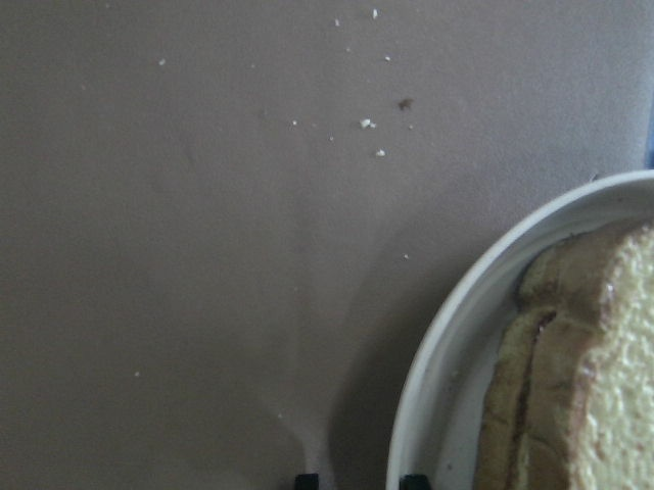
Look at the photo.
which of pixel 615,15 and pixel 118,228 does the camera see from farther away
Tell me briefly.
Looks like pixel 615,15.
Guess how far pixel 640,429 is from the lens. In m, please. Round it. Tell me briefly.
About 0.12 metres.
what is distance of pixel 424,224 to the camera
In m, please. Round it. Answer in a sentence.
It's about 0.17 metres away.
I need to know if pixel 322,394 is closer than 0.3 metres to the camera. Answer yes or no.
Yes
